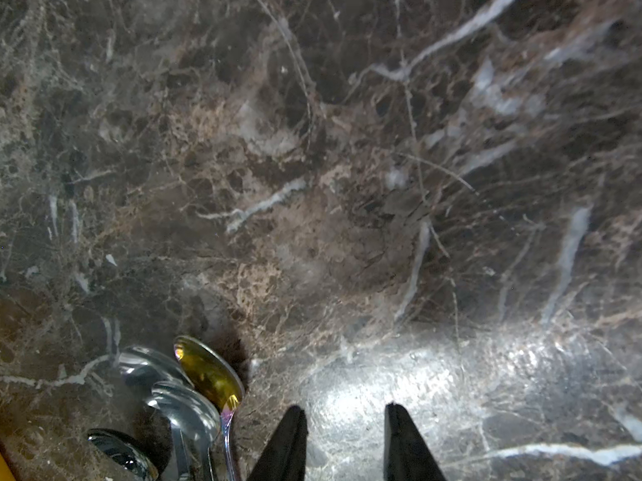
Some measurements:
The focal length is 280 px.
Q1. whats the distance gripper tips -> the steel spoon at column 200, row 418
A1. 10.6 centimeters.

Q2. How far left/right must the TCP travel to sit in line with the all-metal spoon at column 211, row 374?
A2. Left by 7.2 centimeters.

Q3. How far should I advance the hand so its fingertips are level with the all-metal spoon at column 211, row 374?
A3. 4.5 centimeters.

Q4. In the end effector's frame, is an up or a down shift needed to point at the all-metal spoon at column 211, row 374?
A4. Down.

